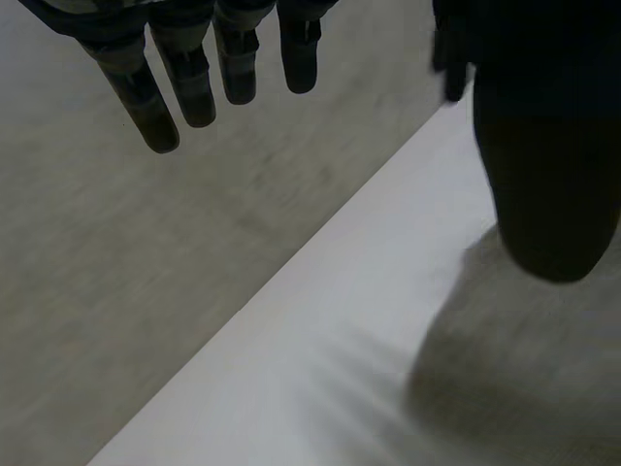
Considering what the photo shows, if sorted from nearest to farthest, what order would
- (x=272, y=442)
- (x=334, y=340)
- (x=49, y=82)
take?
1. (x=272, y=442)
2. (x=334, y=340)
3. (x=49, y=82)

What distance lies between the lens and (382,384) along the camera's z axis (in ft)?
0.99

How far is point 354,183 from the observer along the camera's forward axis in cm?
78.4

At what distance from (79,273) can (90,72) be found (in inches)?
12.23

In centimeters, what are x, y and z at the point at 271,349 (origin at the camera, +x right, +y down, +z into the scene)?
(-5.0, 14.2, 47.4)

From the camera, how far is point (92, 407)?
591mm

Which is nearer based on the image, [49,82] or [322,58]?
[49,82]

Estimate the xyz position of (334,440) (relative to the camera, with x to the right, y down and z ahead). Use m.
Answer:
(0.018, 0.156, 0.290)

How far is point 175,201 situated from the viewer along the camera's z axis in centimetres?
63.9

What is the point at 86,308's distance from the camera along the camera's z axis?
0.59 m

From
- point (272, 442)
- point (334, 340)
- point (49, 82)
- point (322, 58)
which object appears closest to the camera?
point (272, 442)

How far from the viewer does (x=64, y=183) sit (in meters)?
0.57

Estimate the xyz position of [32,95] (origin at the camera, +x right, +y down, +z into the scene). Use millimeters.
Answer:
(-407, -206, 552)

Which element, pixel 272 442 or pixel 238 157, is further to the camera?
pixel 238 157

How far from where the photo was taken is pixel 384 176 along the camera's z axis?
738 millimetres

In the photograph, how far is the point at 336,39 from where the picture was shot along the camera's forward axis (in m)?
0.76

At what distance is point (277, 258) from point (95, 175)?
0.33 meters

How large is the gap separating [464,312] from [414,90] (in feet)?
2.20

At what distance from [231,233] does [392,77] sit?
1.590 ft

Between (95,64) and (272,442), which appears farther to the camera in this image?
(95,64)

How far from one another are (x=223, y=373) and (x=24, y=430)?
321 millimetres

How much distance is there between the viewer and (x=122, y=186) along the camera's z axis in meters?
0.60

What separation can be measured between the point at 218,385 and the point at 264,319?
114 millimetres
